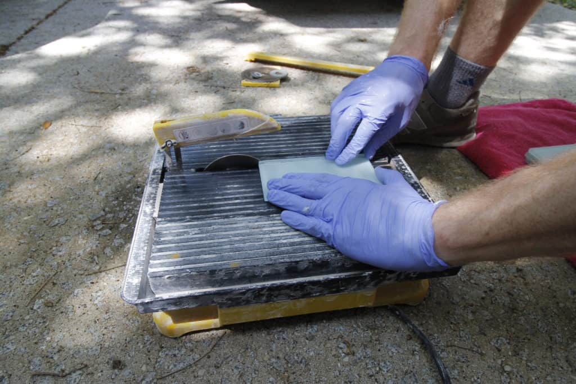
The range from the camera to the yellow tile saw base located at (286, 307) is 551 mm.
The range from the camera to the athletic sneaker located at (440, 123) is 846 mm.
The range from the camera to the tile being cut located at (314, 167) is 631 mm.
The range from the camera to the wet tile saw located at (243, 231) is 538 mm.
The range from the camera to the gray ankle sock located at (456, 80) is 805 mm.
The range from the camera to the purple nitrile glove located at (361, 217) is 540 mm.
